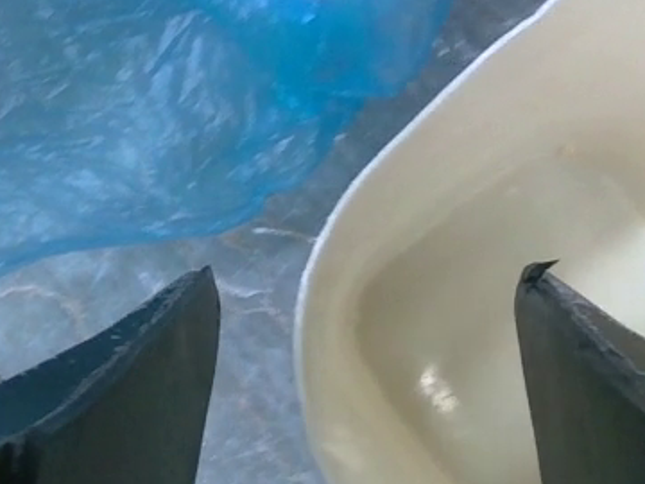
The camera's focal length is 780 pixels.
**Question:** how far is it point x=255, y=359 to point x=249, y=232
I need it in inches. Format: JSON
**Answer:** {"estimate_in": 2.6}

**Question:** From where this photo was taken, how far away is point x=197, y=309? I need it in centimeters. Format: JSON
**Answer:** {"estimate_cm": 13.2}

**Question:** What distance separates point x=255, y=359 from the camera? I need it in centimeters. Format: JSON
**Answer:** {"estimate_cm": 40.3}

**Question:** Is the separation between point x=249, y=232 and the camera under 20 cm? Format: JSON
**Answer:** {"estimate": false}

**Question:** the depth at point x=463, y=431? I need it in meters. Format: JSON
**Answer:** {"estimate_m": 0.377}

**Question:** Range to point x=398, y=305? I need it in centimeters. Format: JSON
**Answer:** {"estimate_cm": 36.9}

